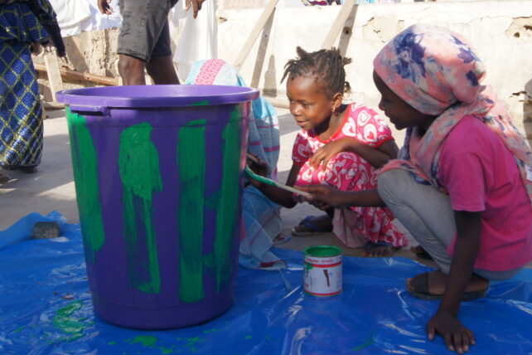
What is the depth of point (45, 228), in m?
2.570
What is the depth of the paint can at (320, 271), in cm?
196.5
